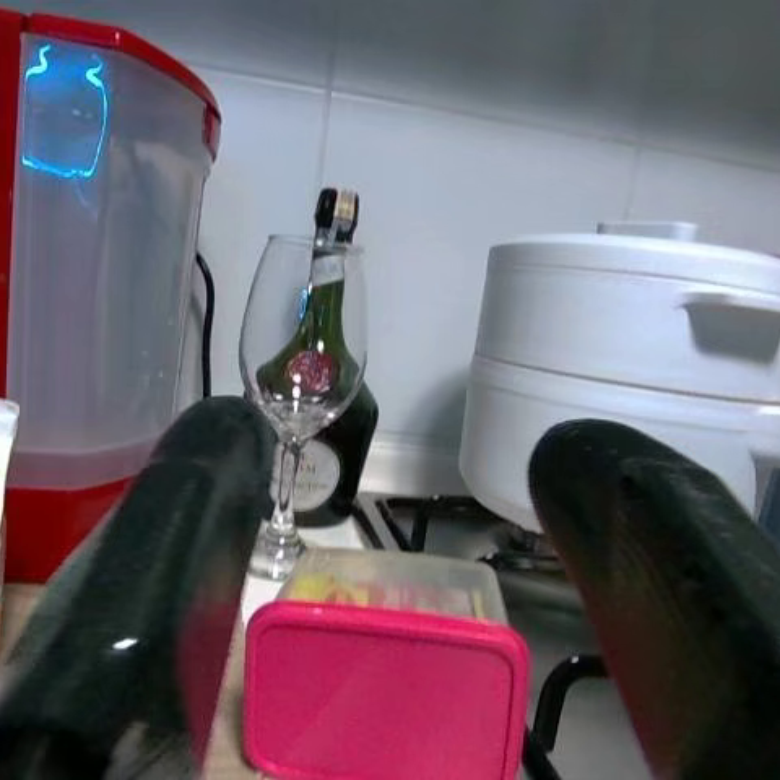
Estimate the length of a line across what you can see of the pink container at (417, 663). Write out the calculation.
Physical size ≈ 9.1 cm
Endpoints: (244, 663), (530, 663)
Size in pixels = 530 - 244 = 286 px
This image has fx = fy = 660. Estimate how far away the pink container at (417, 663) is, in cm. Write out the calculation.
Distance = focal length * physical size / size in pixels = 660 * 9.1 / 286 = 21.0 cm
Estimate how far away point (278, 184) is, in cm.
54.8
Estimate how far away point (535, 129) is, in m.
0.581
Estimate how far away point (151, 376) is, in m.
0.371
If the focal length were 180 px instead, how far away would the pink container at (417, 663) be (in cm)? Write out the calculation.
Distance = focal length * physical size / size in pixels = 180 * 9.1 / 286 = 5.7 cm
